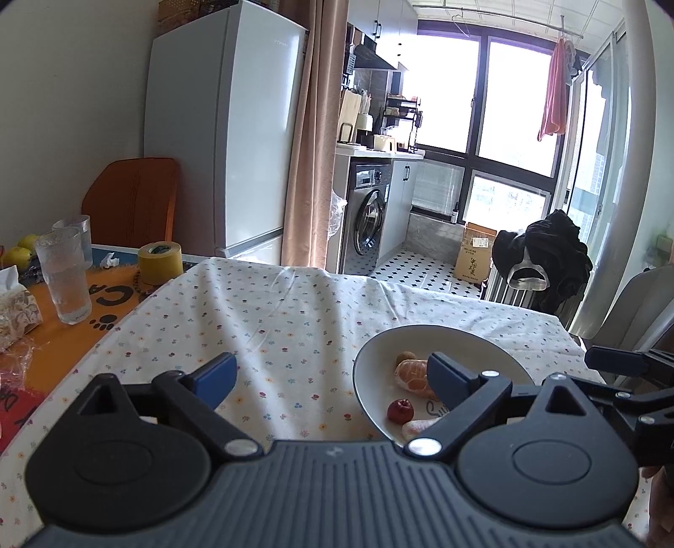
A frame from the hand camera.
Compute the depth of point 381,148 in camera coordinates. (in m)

roughly 1.904 meters

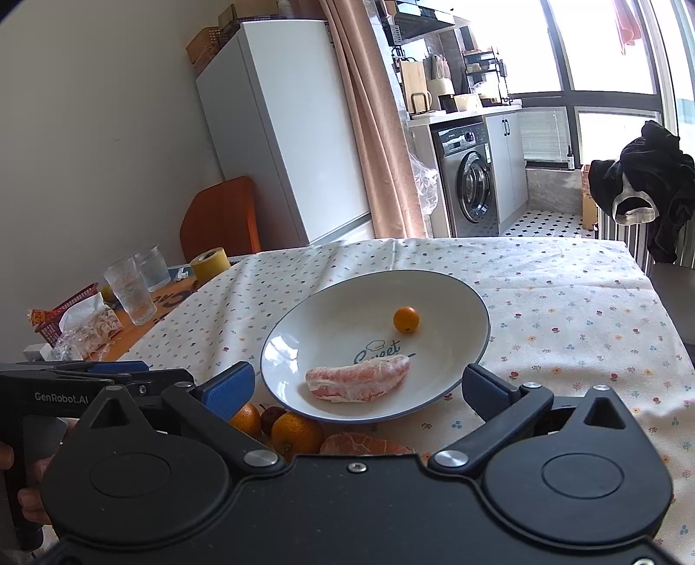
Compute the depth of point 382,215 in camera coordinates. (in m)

roughly 1.315 meters

